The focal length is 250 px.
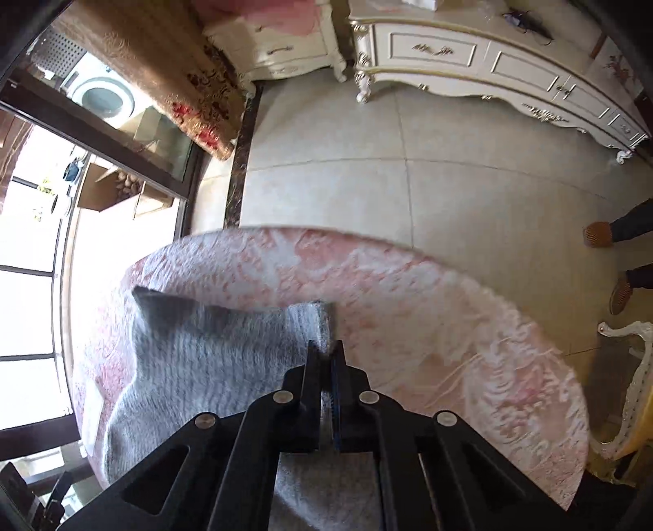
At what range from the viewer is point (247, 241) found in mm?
162

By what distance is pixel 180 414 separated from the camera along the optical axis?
0.139 meters

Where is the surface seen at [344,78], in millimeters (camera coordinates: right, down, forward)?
(106, -994, 921)

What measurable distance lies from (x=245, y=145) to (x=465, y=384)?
1223 mm

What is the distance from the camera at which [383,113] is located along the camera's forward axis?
35.33 inches

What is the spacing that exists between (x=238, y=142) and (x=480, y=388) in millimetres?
1267

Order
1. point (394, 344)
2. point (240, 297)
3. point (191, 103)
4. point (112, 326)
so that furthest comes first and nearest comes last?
1. point (191, 103)
2. point (112, 326)
3. point (240, 297)
4. point (394, 344)

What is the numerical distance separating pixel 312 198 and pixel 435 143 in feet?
1.870

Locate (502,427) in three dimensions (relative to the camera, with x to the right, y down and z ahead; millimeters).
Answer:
(119, 96, 113)

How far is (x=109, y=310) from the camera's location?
19.5 centimetres

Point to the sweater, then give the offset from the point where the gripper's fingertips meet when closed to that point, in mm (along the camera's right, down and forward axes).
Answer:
(196, 352), offset (-88, 12, 25)

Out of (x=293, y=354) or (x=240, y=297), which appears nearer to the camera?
(x=293, y=354)

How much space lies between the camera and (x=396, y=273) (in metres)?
0.138

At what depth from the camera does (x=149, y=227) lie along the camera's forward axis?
110.4 centimetres

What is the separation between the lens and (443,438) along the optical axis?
0.212ft

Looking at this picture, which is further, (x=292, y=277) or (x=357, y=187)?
(x=357, y=187)

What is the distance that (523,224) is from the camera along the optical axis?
765mm

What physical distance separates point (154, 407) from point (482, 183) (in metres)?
1.133
